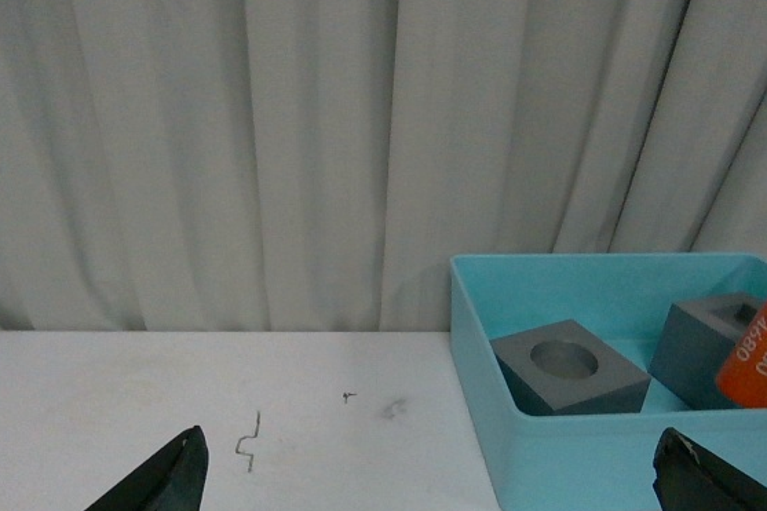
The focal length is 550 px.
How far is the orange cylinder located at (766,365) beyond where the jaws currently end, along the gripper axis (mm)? The orange cylinder located at (766,365) is 248 mm ahead.
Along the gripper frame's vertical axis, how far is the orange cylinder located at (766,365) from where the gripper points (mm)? The gripper's vertical error to the orange cylinder located at (766,365), expressed in its own frame, is 159 mm down.
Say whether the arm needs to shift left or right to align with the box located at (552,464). Right, that's it.
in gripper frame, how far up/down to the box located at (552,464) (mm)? The TCP, moving up or down in the gripper frame to center on the box located at (552,464), needs to go 197 mm down.
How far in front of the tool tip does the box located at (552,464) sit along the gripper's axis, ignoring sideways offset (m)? Something like 0.189 m.
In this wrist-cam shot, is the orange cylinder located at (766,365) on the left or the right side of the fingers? I'm going with right.
